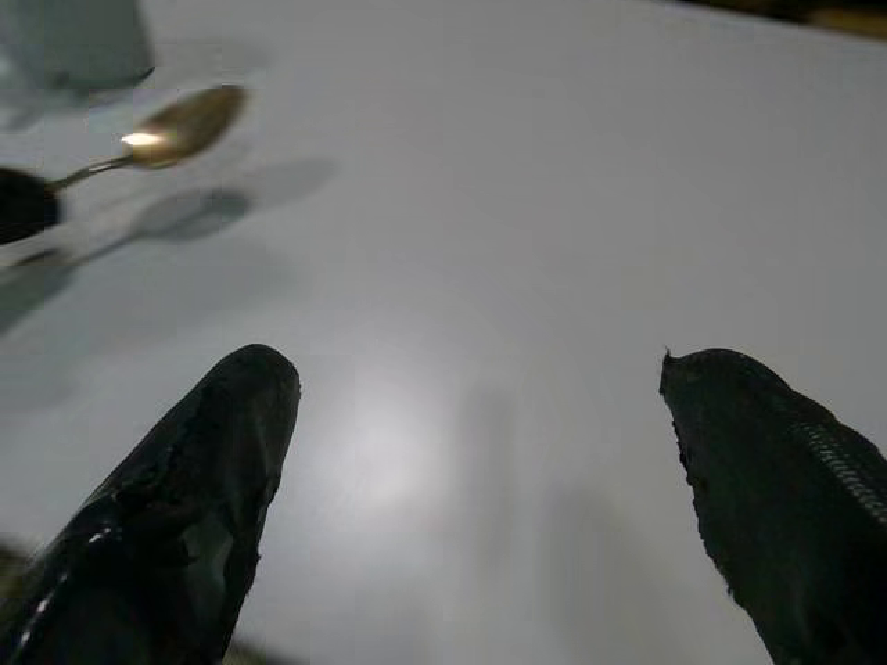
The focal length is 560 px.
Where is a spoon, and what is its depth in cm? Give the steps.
Position in the image: (191, 123)
Opposite edges: (140, 125), (164, 168)
Size in the image = √((164 − 140)² + (168 − 125)²) = 49 px
True size ≈ 2.1 cm
Depth = focal length × true size / size in the image = 560 × 2.1 / 49 = 24.0 cm
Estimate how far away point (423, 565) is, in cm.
18.0
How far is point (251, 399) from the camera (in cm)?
8.2
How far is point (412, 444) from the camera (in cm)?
20.7
